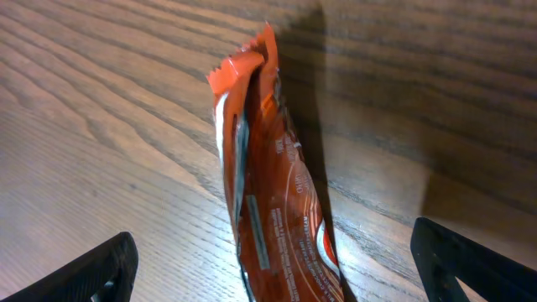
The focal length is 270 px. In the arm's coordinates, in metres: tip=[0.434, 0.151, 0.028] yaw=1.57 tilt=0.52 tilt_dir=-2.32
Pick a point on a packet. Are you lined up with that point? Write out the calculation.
Packet: at (288, 261)
Going straight down, the gripper lands at: (279, 234)
Gap right in the image ~ 0.002 m
Gap up in the image ~ -0.013 m
Image right, in the arm's axes = (cos(yaw), sin(yaw)) = (cos(1.57), sin(1.57)) = (0.001, 1.000)
Image up, in the arm's axes = (-sin(yaw), cos(yaw)) = (-1.000, 0.001)
Move = gap right * image right + gap up * image up = 0.002 * (0.001, 1.000) + (-0.013) * (-1.000, 0.001) = (0.013, 0.002) m
Goal = tip + move = (0.434, 0.151) + (0.013, 0.002) = (0.447, 0.153) m
Length of the move = sqrt(0.013**2 + 0.002**2) = 0.013 m
Lined up (within 0.02 m)? 0.013 < 0.02, so yes
